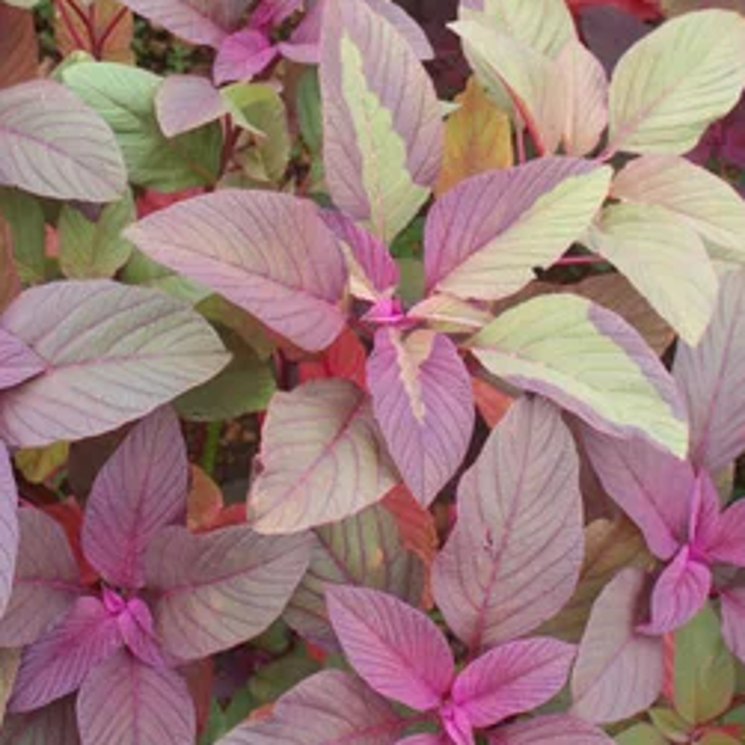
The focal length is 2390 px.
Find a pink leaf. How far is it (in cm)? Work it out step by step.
Position in the image: (514, 532)
Edges: (479, 648), (547, 405)
Span in pixels = √((547 - 479)² + (648 - 405)²) = 252 px
Physical span ≈ 9.9 cm
Distance = focal length · physical span / span in pixels = 2390 · 9.9 / 252 = 93.9 cm
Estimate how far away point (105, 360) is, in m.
0.944
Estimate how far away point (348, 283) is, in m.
0.960
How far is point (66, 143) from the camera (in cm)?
100.3
